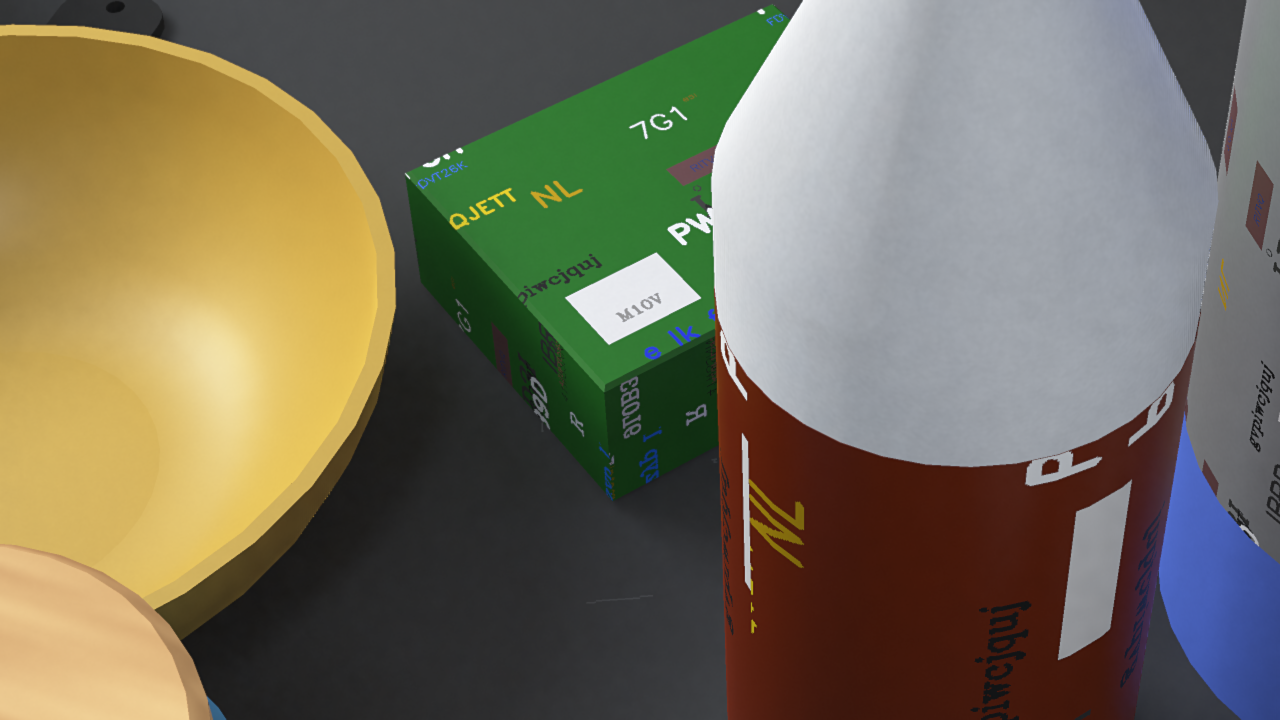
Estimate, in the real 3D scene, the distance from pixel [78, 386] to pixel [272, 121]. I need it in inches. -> 2.3 inches
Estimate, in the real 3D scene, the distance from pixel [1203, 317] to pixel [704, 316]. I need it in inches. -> 3.5 inches
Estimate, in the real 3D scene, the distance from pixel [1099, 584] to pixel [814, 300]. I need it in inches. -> 2.4 inches
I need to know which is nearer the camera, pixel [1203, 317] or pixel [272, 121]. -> pixel [1203, 317]
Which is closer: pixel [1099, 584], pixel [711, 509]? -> pixel [1099, 584]
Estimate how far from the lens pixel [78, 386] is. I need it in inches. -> 18.2 inches
